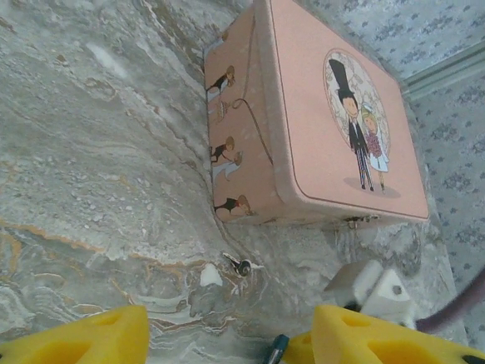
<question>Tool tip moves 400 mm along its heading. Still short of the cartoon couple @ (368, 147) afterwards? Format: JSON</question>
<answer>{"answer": false}</answer>
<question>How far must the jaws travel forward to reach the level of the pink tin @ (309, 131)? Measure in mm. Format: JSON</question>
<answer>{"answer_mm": 166}</answer>
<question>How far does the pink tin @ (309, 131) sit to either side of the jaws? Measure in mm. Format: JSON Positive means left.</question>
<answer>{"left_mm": -57}</answer>
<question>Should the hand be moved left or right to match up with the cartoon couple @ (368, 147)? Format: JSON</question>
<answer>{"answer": "right"}</answer>
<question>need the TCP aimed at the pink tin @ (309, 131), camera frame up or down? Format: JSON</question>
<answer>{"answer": "up"}</answer>
